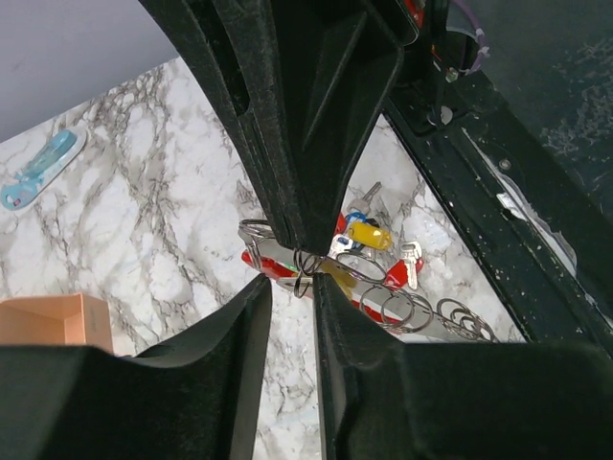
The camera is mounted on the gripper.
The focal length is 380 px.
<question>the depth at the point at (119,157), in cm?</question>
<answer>I'd say 56.4 centimetres.</answer>
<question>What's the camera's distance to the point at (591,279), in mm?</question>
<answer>Somewhere near 350 millimetres.</answer>
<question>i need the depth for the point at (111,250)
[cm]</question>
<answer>Somewhere near 49.7 centimetres.</answer>
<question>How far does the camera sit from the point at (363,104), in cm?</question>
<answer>That's 13.5 centimetres.</answer>
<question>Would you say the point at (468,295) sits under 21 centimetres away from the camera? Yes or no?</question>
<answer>No.</answer>
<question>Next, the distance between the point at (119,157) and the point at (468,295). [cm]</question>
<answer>Somewhere around 51.7 centimetres.</answer>
